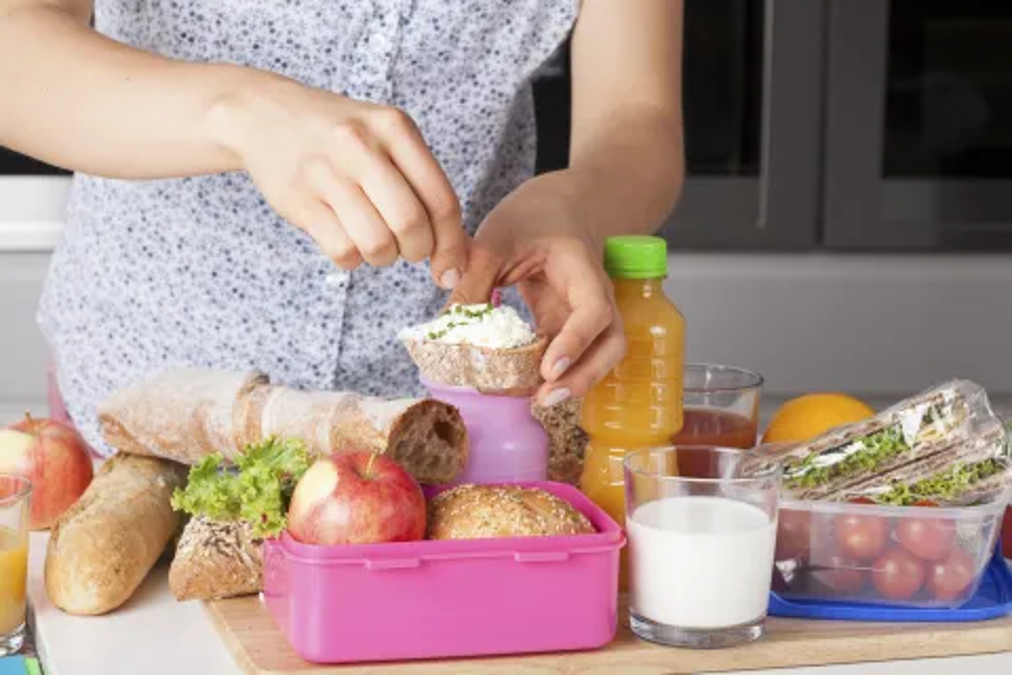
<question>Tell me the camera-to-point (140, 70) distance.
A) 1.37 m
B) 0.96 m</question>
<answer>A</answer>
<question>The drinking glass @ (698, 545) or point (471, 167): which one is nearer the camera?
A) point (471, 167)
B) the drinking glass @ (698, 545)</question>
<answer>B</answer>
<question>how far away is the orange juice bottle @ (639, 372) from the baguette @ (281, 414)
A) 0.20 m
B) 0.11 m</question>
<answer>A</answer>
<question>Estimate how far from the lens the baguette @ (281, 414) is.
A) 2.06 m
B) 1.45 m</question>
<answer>B</answer>
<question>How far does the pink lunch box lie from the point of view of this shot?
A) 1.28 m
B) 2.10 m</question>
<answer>A</answer>
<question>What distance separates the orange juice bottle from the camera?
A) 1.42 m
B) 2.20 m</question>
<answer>A</answer>
